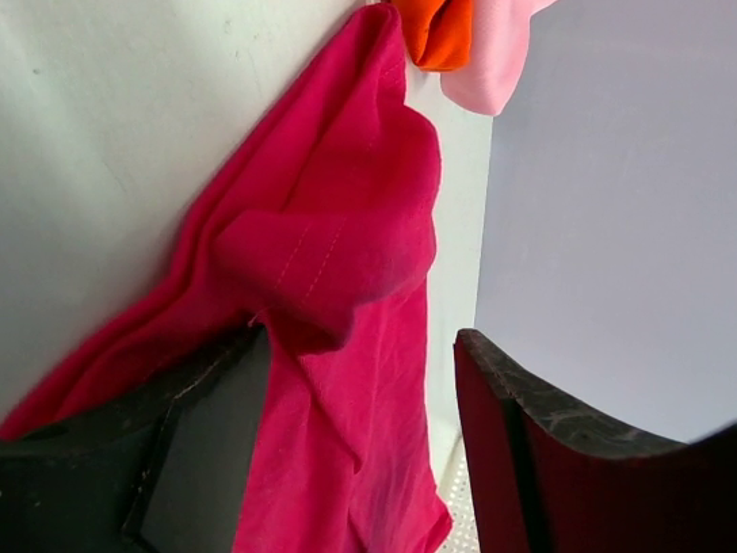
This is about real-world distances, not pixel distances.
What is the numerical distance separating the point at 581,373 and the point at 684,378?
0.118m

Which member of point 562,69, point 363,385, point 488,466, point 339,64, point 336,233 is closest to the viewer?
point 488,466

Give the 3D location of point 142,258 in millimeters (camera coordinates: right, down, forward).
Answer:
(-44, -4, 104)

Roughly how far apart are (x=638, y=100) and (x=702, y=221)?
128mm

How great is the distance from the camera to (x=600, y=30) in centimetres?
37.5

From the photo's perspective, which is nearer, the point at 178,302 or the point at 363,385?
the point at 178,302

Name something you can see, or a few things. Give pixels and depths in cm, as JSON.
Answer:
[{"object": "bunched red sleeve", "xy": [333, 260], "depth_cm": 12.4}]

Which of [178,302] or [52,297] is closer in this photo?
[52,297]

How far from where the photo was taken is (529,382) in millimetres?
100

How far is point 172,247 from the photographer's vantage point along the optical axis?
4.39 inches

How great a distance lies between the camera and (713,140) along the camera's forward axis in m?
0.395

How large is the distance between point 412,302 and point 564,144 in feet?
0.898

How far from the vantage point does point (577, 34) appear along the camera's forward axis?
384mm

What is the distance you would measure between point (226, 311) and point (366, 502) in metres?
0.230

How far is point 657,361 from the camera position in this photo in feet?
1.962

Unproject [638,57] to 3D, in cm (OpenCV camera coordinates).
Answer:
(19.5, -15.8, 37.7)

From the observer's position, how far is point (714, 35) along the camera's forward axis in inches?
13.63

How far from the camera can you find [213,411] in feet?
0.339
